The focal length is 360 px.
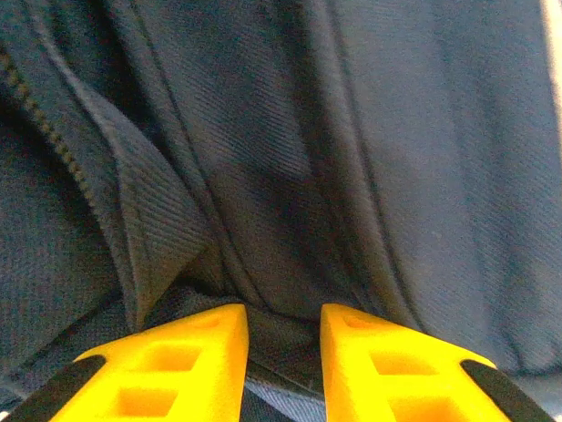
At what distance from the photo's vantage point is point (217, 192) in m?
0.095

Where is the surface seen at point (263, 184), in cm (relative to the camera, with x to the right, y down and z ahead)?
(-0.5, -0.7, 9.7)

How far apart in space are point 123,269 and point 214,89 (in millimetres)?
49

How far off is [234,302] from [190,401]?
0.125ft

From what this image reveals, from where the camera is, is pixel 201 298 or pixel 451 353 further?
pixel 201 298

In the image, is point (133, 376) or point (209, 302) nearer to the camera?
point (133, 376)

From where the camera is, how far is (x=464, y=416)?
53 millimetres

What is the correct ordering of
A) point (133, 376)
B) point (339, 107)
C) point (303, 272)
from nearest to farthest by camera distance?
point (133, 376), point (339, 107), point (303, 272)

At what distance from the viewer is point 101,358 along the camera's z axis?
64 mm

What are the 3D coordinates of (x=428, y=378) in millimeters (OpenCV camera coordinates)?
(25, 28, 59)

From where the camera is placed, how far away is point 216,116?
91 mm

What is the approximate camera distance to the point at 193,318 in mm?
79

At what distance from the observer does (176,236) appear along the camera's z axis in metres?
0.086

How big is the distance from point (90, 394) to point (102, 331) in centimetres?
3.9

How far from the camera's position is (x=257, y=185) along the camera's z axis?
0.097 metres

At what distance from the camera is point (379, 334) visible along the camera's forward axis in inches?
2.89

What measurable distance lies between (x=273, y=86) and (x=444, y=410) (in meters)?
0.076

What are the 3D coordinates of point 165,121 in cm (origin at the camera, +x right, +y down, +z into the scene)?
(-2.9, -2.2, 8.8)

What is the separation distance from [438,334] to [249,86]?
0.279 ft

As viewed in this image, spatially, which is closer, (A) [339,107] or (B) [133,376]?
(B) [133,376]

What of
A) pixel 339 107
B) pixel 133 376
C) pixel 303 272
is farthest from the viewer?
pixel 303 272

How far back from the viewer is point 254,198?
0.097 m
